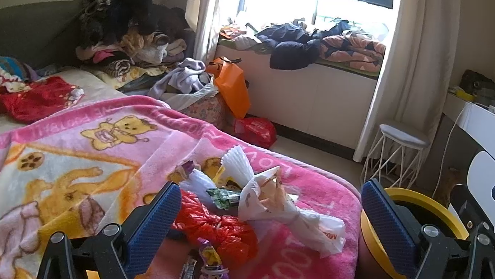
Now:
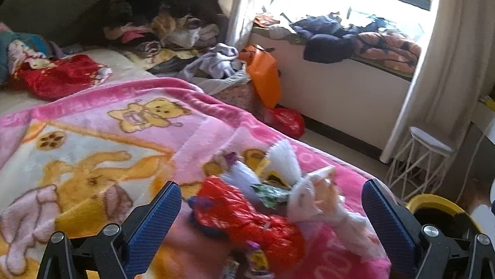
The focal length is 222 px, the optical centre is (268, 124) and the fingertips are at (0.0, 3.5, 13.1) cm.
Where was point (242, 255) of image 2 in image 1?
[197, 252]
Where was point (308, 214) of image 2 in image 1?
[254, 212]
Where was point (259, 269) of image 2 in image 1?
[212, 265]
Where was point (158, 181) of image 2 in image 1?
[126, 192]
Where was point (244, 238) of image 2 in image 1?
[198, 237]
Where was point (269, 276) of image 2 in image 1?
[223, 270]
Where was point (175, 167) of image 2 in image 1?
[141, 179]
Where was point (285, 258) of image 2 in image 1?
[235, 253]
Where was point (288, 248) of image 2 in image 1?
[238, 244]
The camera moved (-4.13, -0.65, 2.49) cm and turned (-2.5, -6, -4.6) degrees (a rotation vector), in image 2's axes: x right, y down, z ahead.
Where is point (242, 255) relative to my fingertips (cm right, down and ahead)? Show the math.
In image 1: (197, 252)
Lens distortion: too large to triangulate
Depth ≈ 22.5 cm
Right of the camera ≈ -3.0 cm
Down from the camera ≈ 15.2 cm
From the fingertips = (right, down, depth) − fingertips = (-3.0, 15.2, 22.5) − (0.0, 3.5, 13.1) = (-3.0, 11.7, 9.4) cm
Would the fingertips close on that exact spot? no
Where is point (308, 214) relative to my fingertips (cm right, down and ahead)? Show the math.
In image 1: (254, 212)
Lens distortion: too large to triangulate
Depth ≈ 23.7 cm
Right of the camera ≈ 4.5 cm
Down from the camera ≈ 10.3 cm
From the fingertips = (right, down, depth) − fingertips = (4.5, 10.3, 23.7) − (0.0, 3.5, 13.1) = (4.5, 6.8, 10.6) cm
Would the fingertips close on that exact spot? no
